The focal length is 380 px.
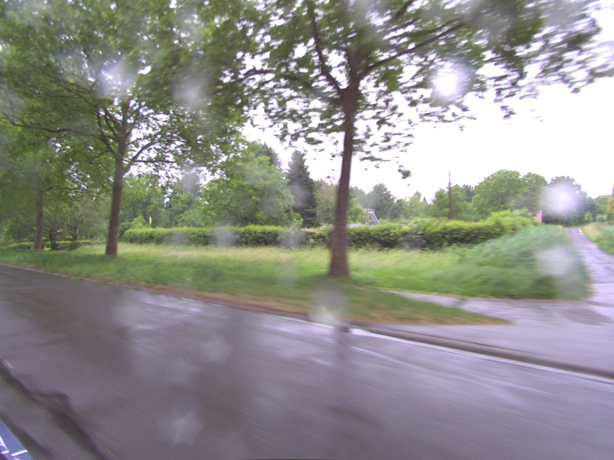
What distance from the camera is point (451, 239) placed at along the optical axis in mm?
24604

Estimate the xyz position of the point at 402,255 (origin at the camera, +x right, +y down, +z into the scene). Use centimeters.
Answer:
(647, 167, 2619)

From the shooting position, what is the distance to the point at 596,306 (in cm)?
1178

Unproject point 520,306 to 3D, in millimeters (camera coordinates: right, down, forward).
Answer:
(6242, 2193, 11479)

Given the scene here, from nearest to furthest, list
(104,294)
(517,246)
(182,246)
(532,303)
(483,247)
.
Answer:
(104,294)
(532,303)
(517,246)
(483,247)
(182,246)

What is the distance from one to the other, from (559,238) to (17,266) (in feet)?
89.5

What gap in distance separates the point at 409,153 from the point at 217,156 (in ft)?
43.6

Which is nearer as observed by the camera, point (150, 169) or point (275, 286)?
point (275, 286)

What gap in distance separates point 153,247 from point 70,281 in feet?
108

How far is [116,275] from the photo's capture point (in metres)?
12.0

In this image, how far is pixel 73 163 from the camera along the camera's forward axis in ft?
71.3

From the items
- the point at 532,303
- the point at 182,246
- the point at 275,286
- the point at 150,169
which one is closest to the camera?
the point at 275,286

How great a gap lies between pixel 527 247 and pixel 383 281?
252 inches

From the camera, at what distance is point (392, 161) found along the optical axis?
1444 cm

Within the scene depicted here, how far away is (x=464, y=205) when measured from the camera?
48914mm

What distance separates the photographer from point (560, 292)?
1314cm

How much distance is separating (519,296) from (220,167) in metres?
16.4

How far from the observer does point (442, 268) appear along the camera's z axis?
18.8m

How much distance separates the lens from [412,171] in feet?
42.7

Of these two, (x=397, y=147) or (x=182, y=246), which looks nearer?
(x=397, y=147)

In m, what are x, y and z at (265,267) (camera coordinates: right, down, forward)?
(-2.51, 2.19, 23.03)

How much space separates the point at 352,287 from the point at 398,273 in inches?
405

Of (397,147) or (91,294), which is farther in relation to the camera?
(397,147)
